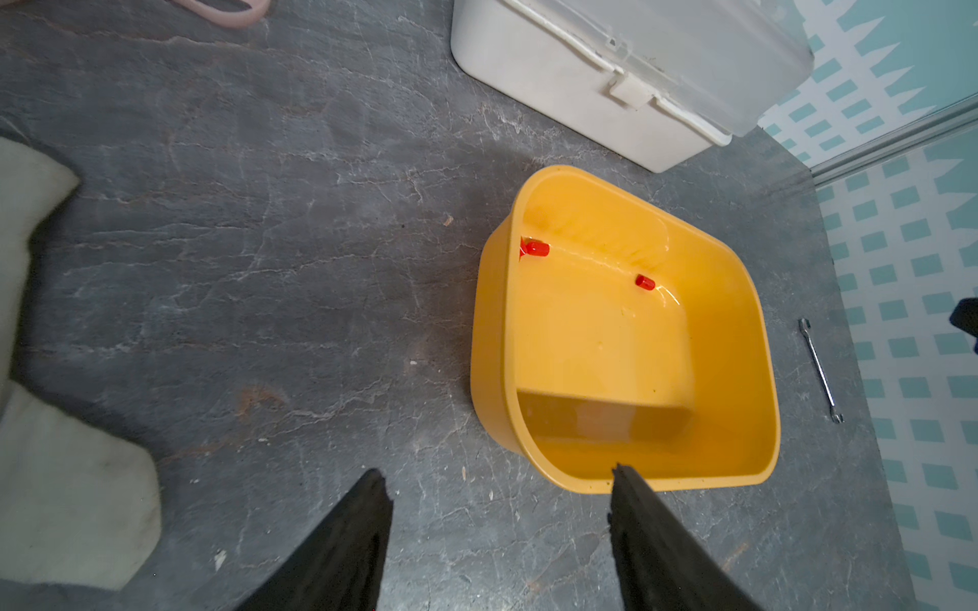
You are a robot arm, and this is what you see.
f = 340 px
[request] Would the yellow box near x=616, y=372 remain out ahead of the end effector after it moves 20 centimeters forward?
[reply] No.
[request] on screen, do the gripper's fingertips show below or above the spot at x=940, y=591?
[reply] Above.
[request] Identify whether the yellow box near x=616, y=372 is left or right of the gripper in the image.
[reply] Right.
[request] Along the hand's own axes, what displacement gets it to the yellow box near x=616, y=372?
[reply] Right by 9.7 centimeters; down by 8.3 centimeters; forward by 15.2 centimeters.
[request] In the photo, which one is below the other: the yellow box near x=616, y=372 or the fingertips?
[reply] The fingertips.
